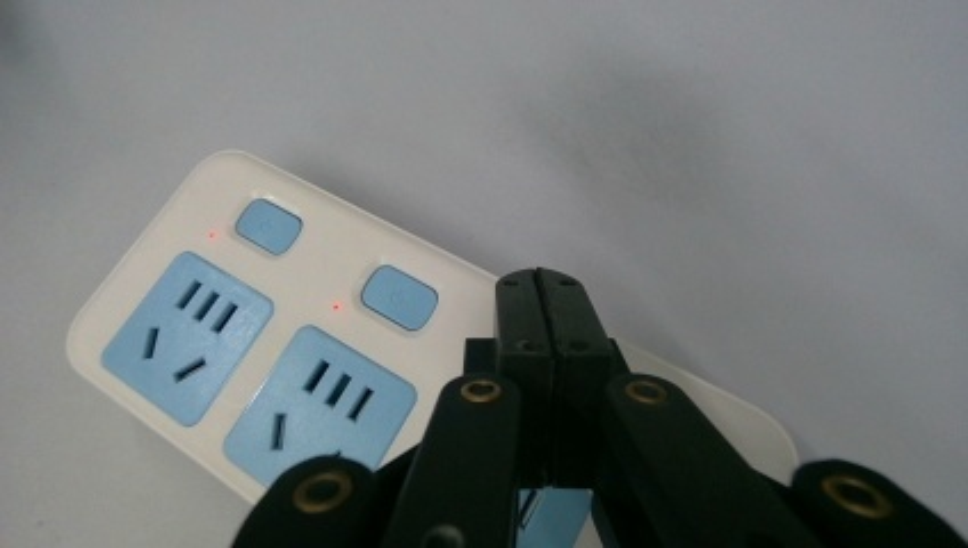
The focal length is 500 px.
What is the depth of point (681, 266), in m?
0.14
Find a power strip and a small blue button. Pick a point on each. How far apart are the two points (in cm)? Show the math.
Power strip: at (272, 325), depth: about 11.6 cm
Small blue button: at (398, 295), depth: about 11.4 cm
Difference across the image: about 3.1 cm
Depth difference = 11.6 - 11.4 = 0.2 cm
Total distance = sqrt(difference across the image^2 + depth difference^2) = sqrt(3.1^2 + 0.2^2) = 3.1 cm
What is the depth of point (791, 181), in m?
0.14
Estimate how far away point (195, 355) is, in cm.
11.6
